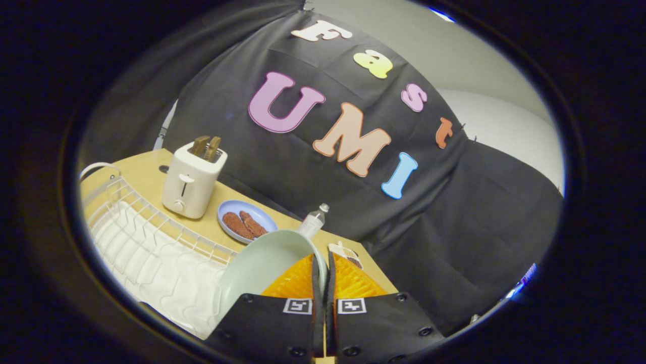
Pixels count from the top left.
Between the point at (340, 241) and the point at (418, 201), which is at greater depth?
the point at (418, 201)

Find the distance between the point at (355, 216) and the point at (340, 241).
It comes to 9.9 inches.

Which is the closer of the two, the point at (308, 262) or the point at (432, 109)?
The point at (308, 262) is closer.

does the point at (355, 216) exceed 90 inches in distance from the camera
no

